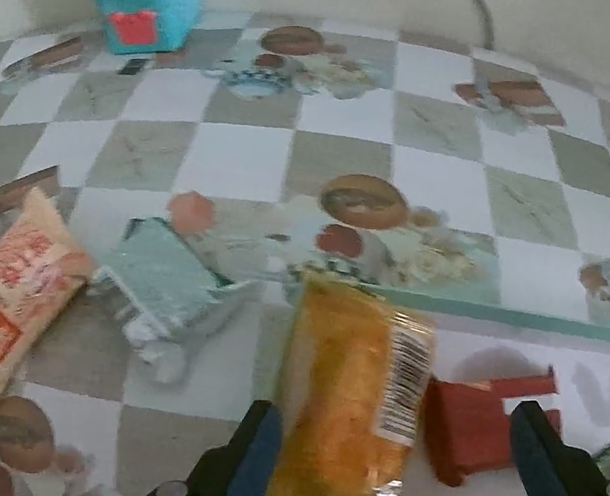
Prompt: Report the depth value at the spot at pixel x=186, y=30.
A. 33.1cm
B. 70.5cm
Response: A

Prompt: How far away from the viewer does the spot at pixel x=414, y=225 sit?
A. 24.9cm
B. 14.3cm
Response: A

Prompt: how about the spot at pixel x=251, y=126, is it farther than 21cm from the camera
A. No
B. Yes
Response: B

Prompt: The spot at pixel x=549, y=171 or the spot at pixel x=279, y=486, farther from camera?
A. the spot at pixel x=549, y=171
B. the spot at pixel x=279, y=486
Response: A

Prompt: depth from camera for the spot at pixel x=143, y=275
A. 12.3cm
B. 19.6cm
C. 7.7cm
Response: B

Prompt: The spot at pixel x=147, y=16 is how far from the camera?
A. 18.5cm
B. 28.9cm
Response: B

